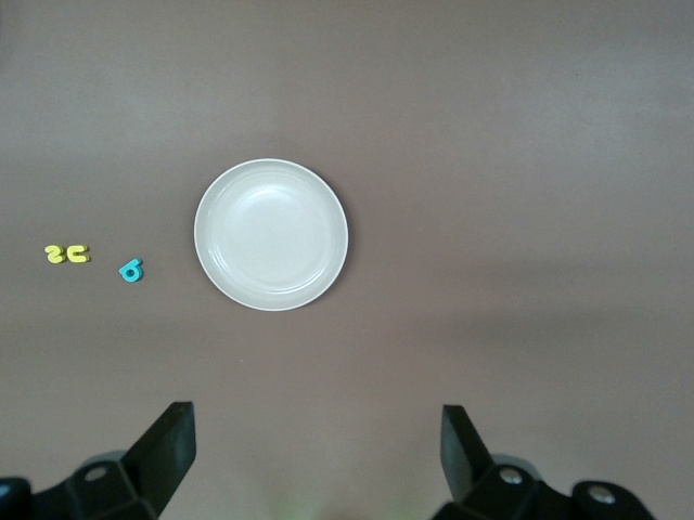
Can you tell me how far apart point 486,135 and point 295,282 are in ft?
1.030

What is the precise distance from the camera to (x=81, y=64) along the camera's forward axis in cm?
51.8

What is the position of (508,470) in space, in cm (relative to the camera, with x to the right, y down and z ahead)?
(4.0, 5.3, 10.6)

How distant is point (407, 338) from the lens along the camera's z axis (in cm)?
59.2

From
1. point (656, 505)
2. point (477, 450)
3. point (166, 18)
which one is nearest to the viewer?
point (477, 450)

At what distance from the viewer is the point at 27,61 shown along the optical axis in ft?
1.699

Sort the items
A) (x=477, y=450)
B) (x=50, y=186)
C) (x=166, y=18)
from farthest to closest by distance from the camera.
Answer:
(x=50, y=186)
(x=166, y=18)
(x=477, y=450)

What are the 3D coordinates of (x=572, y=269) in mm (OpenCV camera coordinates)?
(303, 10, 570)

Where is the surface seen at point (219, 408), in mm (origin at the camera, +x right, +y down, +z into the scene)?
(-194, 219, 622)

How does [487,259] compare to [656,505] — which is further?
[656,505]

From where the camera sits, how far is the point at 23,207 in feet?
1.828

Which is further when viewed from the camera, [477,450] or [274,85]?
[274,85]

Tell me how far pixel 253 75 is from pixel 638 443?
75.6cm

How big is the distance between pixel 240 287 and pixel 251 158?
0.563 ft

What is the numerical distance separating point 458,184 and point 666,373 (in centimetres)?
41.4

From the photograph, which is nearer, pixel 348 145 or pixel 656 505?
pixel 348 145

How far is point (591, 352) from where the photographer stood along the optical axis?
594 millimetres

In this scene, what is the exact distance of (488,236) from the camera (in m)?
0.561

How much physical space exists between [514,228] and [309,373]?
0.349 meters

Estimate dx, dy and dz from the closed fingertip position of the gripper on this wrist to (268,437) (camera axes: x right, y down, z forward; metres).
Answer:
(-0.112, 0.205, 0.466)

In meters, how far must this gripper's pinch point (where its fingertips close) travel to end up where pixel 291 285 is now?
0.415

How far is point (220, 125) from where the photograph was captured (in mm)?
533

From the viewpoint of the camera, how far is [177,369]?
0.609 metres

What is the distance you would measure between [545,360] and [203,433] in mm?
517

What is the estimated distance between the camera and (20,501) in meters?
0.097

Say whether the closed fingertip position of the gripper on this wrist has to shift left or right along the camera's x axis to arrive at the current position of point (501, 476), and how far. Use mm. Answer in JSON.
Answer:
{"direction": "right", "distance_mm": 49}

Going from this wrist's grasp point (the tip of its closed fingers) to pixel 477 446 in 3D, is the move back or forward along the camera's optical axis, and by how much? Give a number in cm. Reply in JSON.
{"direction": "back", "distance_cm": 4.6}
